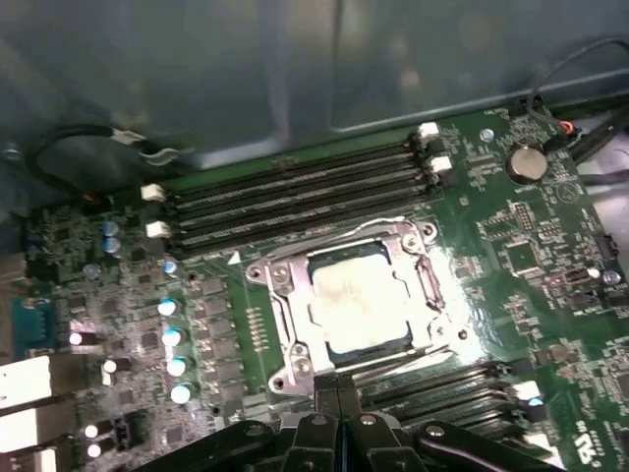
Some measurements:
Of point (84,88) and point (562,442), which lies nearer to the camera?
Point (84,88).
distance camera point (556,45)
Roughly 0.189 meters.
From the camera, how far is point (367,120)?
Roughly 0.213 meters.
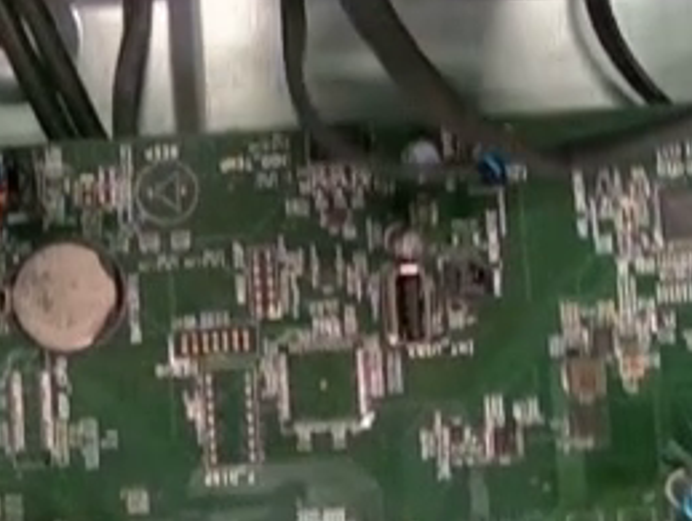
distance camera point (645,191)
Roughly 0.214 meters.
From the camera, how far is point (121,295)?
Roughly 0.206 meters.
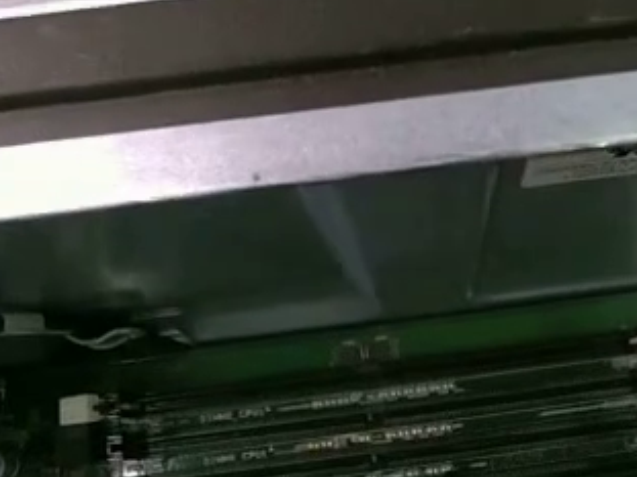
distance camera point (566,64)
Roughly 0.069 meters.
From the camera, how far is point (107,121)?
Roughly 0.073 meters.
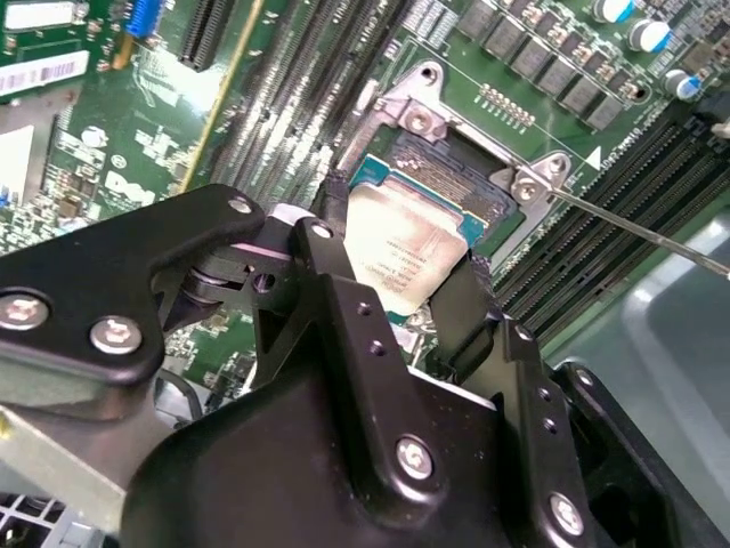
distance camera point (113,37)
Roughly 0.132 meters.
From the camera, how far is point (621,379)?
Roughly 0.172 meters.
